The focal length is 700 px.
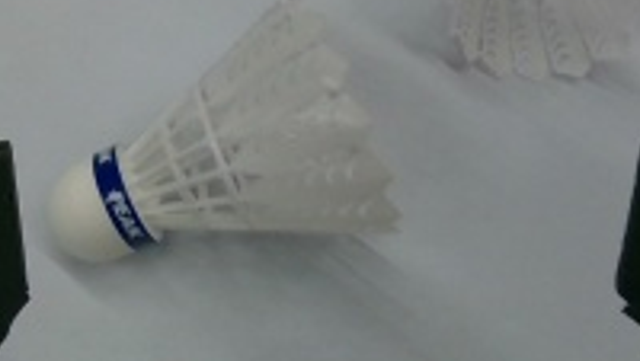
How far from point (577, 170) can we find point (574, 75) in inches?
1.29

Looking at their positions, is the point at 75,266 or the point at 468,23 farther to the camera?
the point at 468,23

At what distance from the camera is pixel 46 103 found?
19.1cm

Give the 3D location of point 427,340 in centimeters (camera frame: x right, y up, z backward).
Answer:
(2.6, -3.9, -18.0)

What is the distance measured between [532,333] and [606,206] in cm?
4.5

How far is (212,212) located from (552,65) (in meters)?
0.12

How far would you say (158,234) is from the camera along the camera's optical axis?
0.16 meters

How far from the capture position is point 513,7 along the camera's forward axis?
0.23 m

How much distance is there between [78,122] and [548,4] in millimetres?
153

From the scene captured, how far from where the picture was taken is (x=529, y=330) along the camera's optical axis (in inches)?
7.25

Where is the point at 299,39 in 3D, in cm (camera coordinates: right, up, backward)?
(-0.5, 3.2, -15.4)

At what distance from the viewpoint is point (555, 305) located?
18.8 centimetres

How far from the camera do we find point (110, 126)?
0.628 feet

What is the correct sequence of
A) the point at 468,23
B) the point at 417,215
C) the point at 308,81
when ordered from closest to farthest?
1. the point at 308,81
2. the point at 417,215
3. the point at 468,23

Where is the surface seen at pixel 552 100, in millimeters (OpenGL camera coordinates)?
(70, 25, -216)

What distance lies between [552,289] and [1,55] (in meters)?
0.17

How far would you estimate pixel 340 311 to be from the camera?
7.06 inches

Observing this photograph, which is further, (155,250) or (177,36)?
(177,36)

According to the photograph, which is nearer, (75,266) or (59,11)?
(75,266)

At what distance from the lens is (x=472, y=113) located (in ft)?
0.69

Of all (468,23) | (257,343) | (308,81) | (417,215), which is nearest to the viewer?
(308,81)

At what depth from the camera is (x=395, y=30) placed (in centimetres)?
21.9

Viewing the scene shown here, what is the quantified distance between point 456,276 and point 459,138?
1.64 inches
